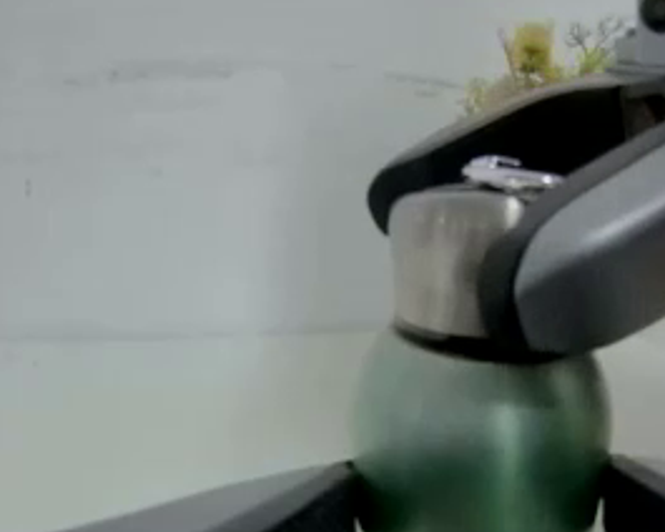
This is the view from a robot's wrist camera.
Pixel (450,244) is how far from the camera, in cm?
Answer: The camera is 8.6 cm from pixel (450,244).
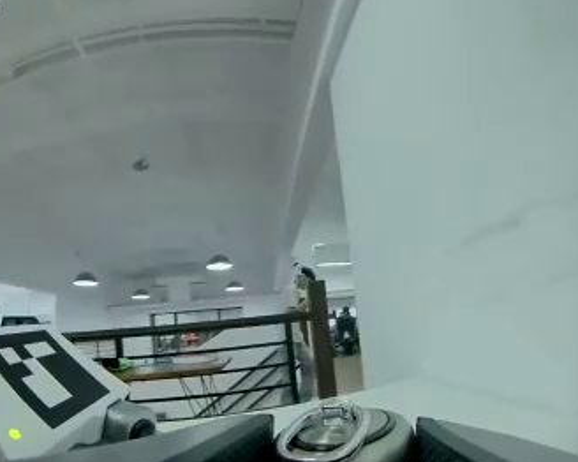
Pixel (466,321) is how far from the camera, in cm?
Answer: The camera is 39.1 cm from pixel (466,321).
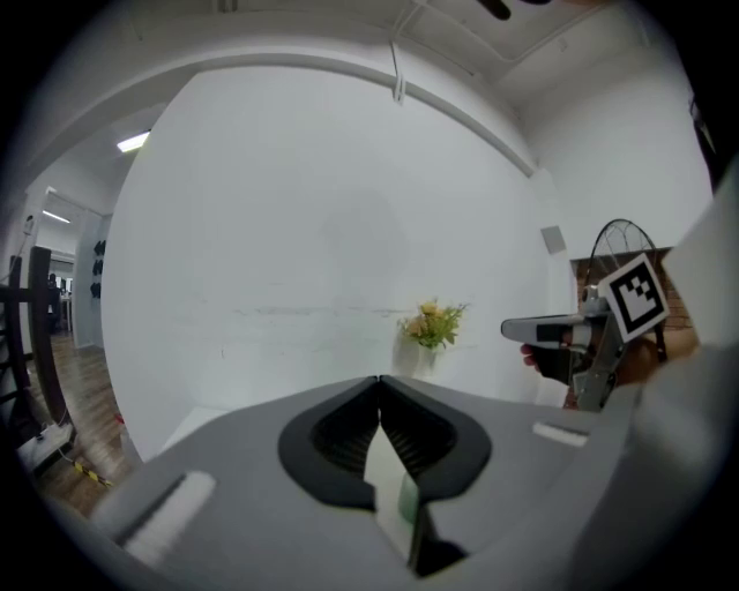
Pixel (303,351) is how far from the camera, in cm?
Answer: The camera is 42.9 cm from pixel (303,351).
